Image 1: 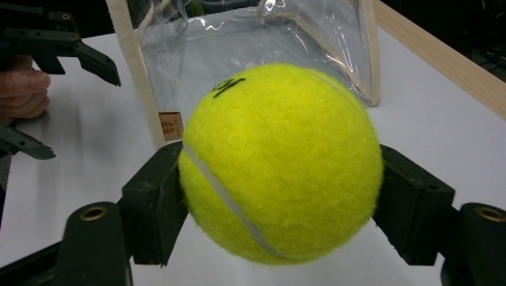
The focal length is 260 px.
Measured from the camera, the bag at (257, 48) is 14 inches away.
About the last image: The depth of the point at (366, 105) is 12 inches.
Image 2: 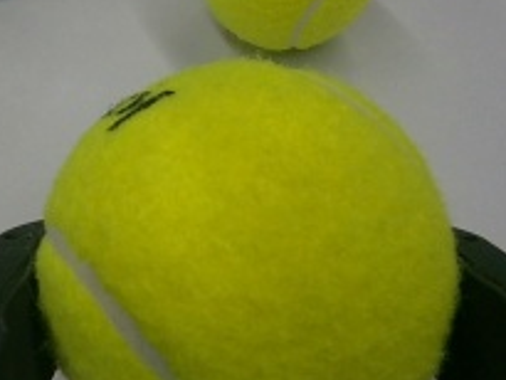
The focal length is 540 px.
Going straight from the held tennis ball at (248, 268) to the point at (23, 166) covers 6 inches.
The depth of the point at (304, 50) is 9 inches.
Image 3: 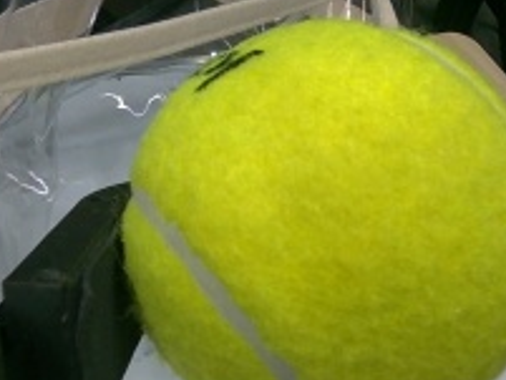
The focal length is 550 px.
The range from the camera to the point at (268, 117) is 3 inches.
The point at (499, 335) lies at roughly 3 inches from the camera.
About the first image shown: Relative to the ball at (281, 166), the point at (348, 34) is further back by 9 inches.
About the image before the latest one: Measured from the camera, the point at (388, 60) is 9 inches away.
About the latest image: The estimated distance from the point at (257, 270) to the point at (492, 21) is 68 inches.
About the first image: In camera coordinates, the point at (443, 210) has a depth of 3 inches.
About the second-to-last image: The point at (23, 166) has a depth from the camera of 7 inches.
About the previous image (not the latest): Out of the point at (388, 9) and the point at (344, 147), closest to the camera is the point at (344, 147).
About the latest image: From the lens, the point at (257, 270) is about 3 inches away.
